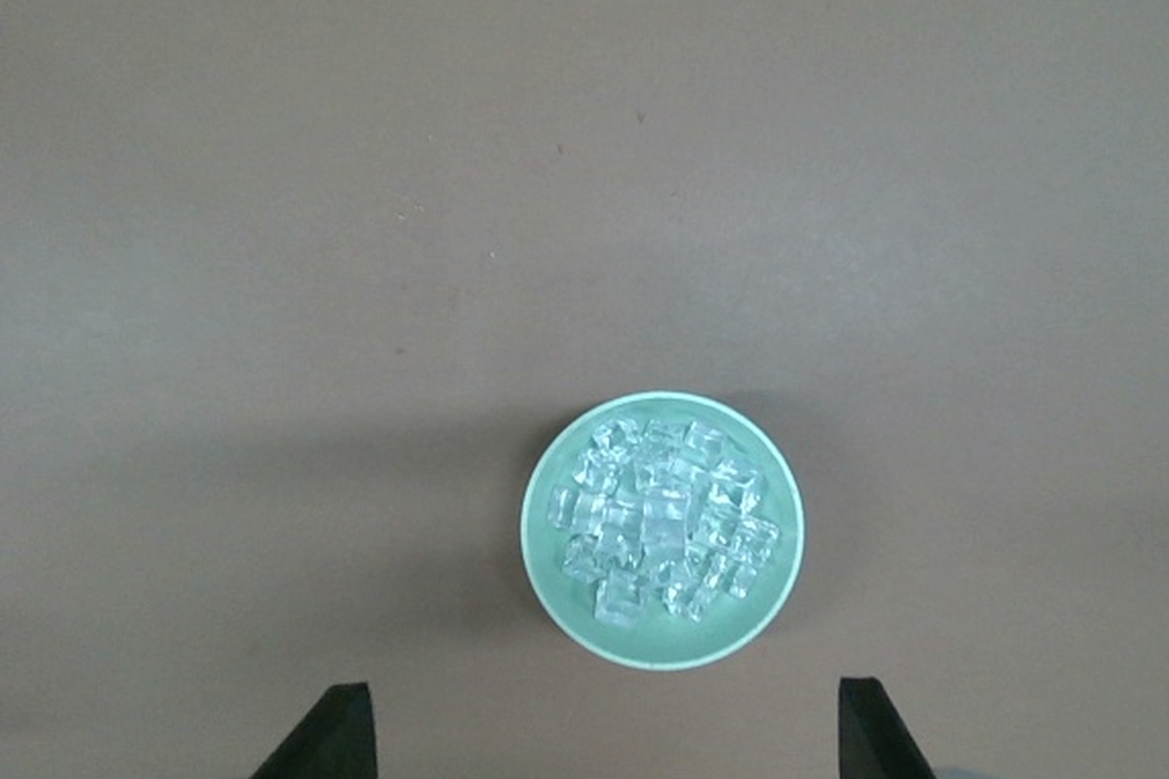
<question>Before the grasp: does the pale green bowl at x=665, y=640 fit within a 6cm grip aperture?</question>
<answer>No.</answer>
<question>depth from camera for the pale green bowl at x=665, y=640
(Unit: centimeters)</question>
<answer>39.7</answer>
